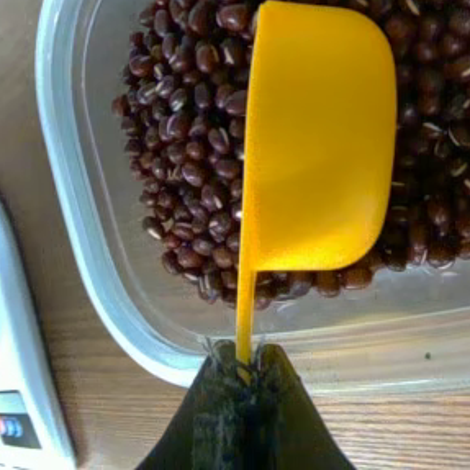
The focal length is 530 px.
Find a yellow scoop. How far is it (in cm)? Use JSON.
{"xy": [320, 107], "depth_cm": 10.2}
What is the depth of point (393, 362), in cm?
8.7
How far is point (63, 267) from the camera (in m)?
0.309
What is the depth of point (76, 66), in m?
0.150
